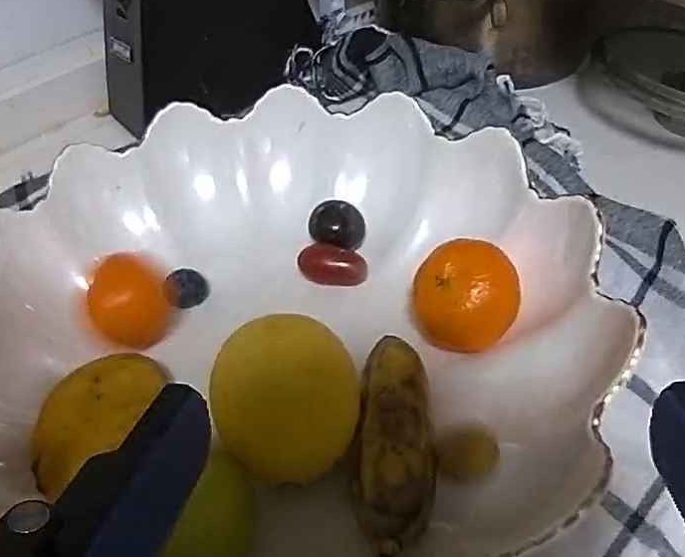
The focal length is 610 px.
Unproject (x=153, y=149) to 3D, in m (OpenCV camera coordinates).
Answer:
(-0.103, -0.067, 0.316)

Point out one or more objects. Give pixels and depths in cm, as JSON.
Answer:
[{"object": "white scalloped bowl", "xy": [262, 160], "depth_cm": 32.6}, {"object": "round yellow fruit", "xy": [284, 397], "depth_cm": 20.1}, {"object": "spotted banana", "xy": [393, 444], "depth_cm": 20.5}, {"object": "green fruit", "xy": [212, 524], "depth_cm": 18.1}, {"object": "red date", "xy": [334, 267], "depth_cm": 29.5}, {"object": "mango", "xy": [88, 424], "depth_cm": 20.7}]

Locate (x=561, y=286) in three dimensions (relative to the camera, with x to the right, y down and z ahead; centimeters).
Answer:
(8.8, 0.4, 23.8)

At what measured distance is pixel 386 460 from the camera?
200 millimetres

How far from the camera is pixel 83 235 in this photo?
0.297m

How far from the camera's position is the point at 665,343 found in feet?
0.847

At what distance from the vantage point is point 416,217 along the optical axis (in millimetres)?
306

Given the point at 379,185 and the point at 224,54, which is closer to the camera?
the point at 379,185

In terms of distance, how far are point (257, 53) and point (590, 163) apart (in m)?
0.254

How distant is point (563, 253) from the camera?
0.240 meters

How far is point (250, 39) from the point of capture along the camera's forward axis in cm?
42.3

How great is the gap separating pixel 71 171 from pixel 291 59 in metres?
0.217

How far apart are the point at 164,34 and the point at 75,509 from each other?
36.7 cm

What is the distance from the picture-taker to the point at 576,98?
448 millimetres

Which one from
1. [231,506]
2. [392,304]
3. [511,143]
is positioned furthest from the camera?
[392,304]

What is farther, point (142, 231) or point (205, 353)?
point (142, 231)

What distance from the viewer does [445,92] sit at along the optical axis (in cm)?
42.8

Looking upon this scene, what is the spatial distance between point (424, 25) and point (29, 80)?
0.323 metres
